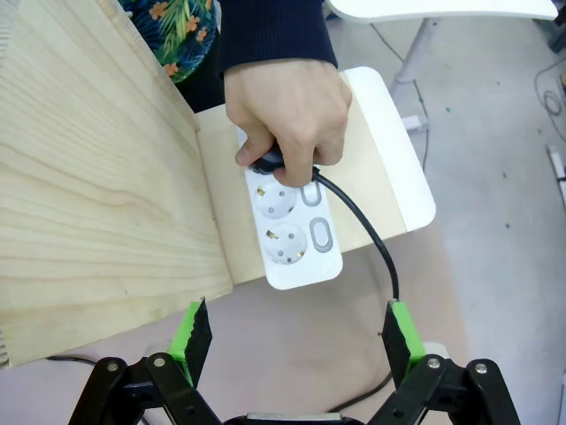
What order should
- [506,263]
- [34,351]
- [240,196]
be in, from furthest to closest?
1. [506,263]
2. [240,196]
3. [34,351]

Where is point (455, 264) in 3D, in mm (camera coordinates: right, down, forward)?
(728, 186, 1226)

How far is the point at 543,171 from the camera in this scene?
1261 millimetres

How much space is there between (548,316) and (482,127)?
3.278ft

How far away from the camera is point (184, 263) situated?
204mm

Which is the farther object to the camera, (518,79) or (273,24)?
(518,79)

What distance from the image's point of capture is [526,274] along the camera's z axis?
46.75 inches

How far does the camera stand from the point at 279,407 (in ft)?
1.135

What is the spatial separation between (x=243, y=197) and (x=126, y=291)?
227 millimetres

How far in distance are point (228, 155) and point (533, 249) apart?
5.038ft

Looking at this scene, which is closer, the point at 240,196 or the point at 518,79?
the point at 240,196

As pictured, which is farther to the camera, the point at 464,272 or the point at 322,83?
the point at 464,272

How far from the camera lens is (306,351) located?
35.5cm

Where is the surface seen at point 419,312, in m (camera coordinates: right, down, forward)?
(0.164, 0.112, 0.354)

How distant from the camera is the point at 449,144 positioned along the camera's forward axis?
1311 mm

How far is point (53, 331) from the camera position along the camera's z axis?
71 mm

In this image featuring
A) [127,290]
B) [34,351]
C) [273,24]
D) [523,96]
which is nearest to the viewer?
[34,351]

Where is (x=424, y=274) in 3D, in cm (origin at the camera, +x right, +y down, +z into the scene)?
(17.1, 6.5, 36.1)

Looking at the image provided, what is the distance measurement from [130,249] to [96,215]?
0.089 feet

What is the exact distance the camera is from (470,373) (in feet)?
0.258

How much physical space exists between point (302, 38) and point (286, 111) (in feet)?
0.171

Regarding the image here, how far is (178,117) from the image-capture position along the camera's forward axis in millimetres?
287

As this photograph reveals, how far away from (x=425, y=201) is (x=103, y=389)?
1.074 feet
